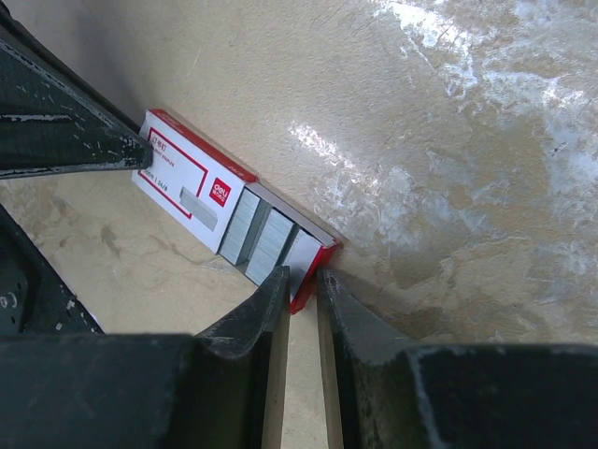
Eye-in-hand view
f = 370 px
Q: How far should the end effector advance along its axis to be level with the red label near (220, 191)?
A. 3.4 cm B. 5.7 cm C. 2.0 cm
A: A. 3.4 cm
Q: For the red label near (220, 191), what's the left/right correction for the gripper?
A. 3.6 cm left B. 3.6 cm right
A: A. 3.6 cm left
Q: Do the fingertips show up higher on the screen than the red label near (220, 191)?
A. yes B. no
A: B. no
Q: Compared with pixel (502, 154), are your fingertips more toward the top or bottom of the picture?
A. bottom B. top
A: A. bottom
